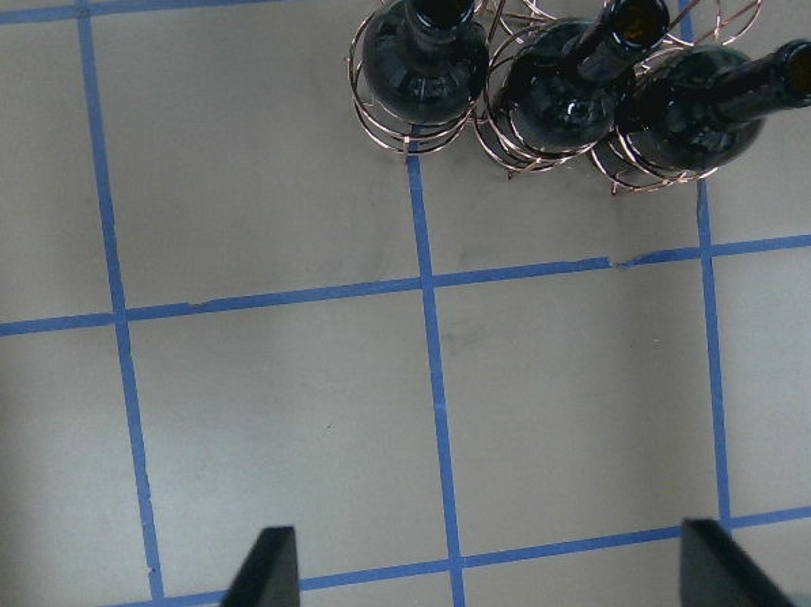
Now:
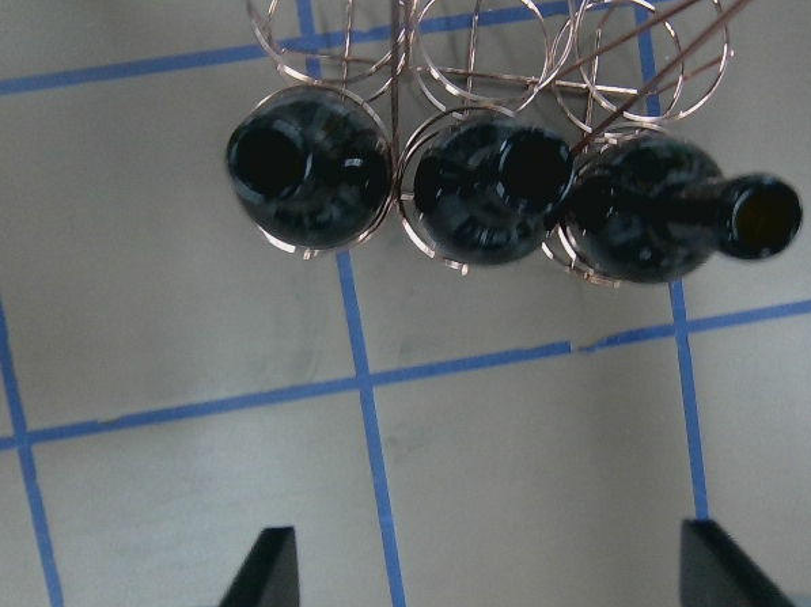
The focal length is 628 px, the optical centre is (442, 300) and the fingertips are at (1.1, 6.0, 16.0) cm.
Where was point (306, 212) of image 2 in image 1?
[427, 84]
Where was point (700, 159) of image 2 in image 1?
[744, 59]
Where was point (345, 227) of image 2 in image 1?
[448, 106]
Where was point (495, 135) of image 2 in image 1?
[580, 28]
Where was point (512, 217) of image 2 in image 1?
[594, 92]
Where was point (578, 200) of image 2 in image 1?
[642, 103]
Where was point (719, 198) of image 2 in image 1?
[771, 63]
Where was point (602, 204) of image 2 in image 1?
[664, 97]
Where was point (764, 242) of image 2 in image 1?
[810, 88]
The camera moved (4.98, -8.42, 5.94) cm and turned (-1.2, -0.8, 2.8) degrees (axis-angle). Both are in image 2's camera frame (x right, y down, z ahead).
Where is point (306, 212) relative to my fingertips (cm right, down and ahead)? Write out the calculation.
In image 1: (427, 84)
Lens distortion: small
Without the rotation = (427, 84) rotated by (1.2, 0.8, -2.8) degrees = (425, 70)
Shift in y = 70 - 212 = -142 px
Pixels from centre = 70 - 300 = -230 px
Depth = (focal length · move down - pixels from centre · move ahead) / shift = (628 · (-8.42) - (-230) · 5.94) / (-142) = (-5287.76 - (-1366.2)) / (-142) = -3921.56 / (-142) = 27.6 cm
Right of the camera = (x - centre x) · depth / focal length = (306 - 442) · 27.6 / 628 = -6.0 cm
Down from the camera = (y - centre y) · depth / focal length = (212 - 300) · 27.6 / 628 = -3.9 cm
Offset = (right, down, depth) - fingertips = (-6.0, -3.9, 27.6) - (1.1, 6.0, 16.0) = (-7.1, -9.9, 11.6) cm
Between the fingers? no
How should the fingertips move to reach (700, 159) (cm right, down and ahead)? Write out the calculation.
In image 1: (744, 59)
Lens distortion: small
Without the rotation = (744, 59) rotated by (1.2, 0.8, -2.8) degrees = (745, 27)
Shift in y = 27 - 159 = -132 px
Pixels from centre = 27 - 300 = -273 px
Depth = (focal length · move down - pixels from centre · move ahead) / shift = (628 · (-8.42) - (-273) · 5.94) / (-132) = (-5287.76 - (-1621.62)) / (-132) = -3666.14 / (-132) = 27.8 cm
Right of the camera = (x - centre x) · depth / focal length = (700 - 442) · 27.8 / 628 = 11.4 cm
Down from the camera = (y - centre y) · depth / focal length = (159 - 300) · 27.8 / 628 = -6.2 cm
Offset = (right, down, depth) - fingertips = (11.4, -6.2, 27.8) - (1.1, 6.0, 16.0) = (10.3, -12.2, 11.8) cm
Between the fingers? no
